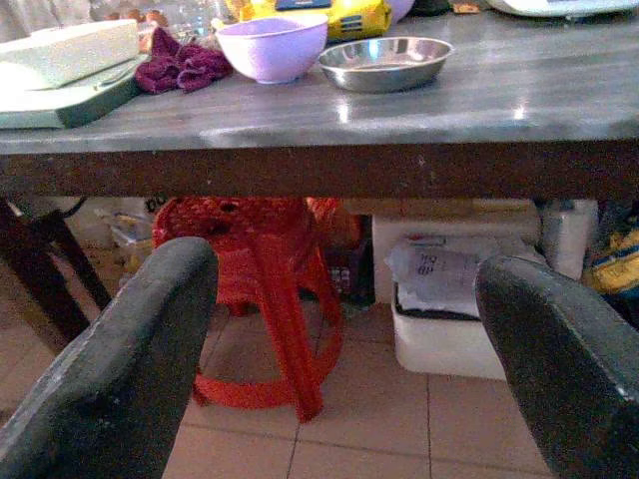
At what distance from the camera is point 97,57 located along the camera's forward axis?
57.0 centimetres

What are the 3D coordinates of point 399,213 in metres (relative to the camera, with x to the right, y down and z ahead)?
(0.187, -0.065, 0.969)

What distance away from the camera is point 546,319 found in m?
0.07

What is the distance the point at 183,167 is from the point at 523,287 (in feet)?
1.33

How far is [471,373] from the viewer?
3.051 ft

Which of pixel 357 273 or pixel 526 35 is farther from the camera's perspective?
pixel 357 273

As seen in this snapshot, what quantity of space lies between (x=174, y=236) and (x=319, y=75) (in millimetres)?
386

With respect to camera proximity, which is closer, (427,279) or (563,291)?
(563,291)

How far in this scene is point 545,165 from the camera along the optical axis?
35.3 cm

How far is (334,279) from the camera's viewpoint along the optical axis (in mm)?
1139

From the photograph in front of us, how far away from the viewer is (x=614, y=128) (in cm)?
32.1

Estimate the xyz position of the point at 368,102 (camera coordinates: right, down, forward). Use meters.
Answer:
(0.048, -0.142, 0.414)

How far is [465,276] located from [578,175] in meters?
0.52

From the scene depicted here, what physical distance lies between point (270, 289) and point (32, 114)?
41.3cm

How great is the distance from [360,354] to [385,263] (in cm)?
24.1

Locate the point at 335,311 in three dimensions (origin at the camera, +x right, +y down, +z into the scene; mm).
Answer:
(37, 185, 1050)

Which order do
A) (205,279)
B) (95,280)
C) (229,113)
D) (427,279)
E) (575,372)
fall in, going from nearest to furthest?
(575,372)
(205,279)
(229,113)
(427,279)
(95,280)

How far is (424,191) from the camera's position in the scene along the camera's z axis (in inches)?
15.88

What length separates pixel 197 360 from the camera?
0.09 meters

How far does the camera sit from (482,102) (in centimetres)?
37.7

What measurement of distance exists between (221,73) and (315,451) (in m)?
0.76

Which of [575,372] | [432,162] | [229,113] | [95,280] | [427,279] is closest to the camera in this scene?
[575,372]

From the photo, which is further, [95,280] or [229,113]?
[95,280]
